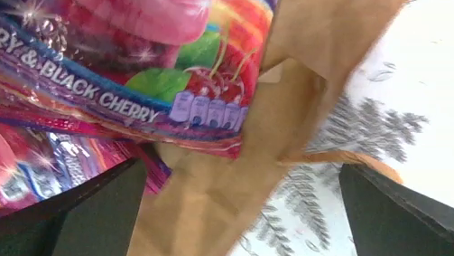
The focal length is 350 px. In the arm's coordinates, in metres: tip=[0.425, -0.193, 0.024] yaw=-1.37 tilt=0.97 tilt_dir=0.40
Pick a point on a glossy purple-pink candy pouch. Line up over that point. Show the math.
Glossy purple-pink candy pouch: at (122, 10)
Going straight down, the gripper lands at: (246, 166)
Error right in the image ≈ -0.022 m
Error up in the image ≈ 0.050 m
Image right, in the arm's axes = (cos(yaw), sin(yaw)) = (cos(-1.37), sin(-1.37)) = (0.199, -0.980)
Image up, in the arm's axes = (-sin(yaw), cos(yaw)) = (0.980, 0.199)
Move = error right × image right + error up × image up = -0.022 × (0.199, -0.980) + 0.050 × (0.980, 0.199) = (0.045, 0.032) m
Goal = tip + move = (0.425, -0.193) + (0.045, 0.032) = (0.470, -0.161) m
Distance to move = √(0.045² + 0.032²) = 0.055 m
Lined up already (within 0.02 m)? 0.055 ≥ 0.02, so no
